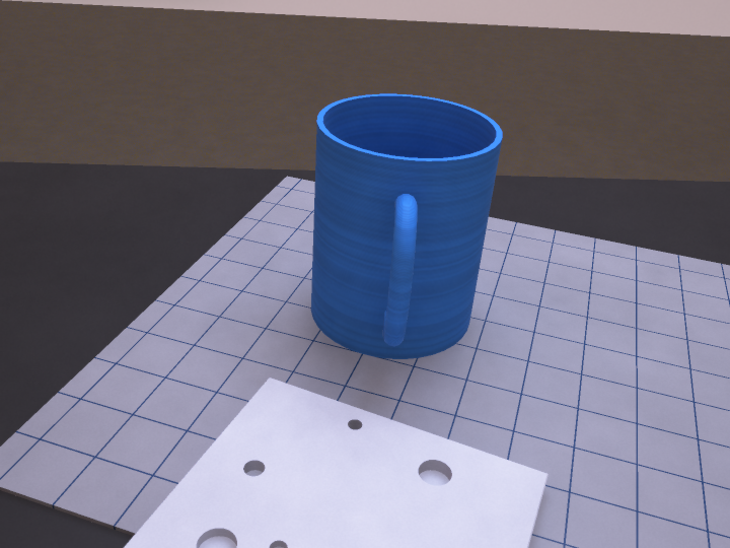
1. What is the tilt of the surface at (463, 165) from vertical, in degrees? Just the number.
0
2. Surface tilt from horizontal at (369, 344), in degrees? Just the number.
90
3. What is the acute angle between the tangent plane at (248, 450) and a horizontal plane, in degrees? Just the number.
0
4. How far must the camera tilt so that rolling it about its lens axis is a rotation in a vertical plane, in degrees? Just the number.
32
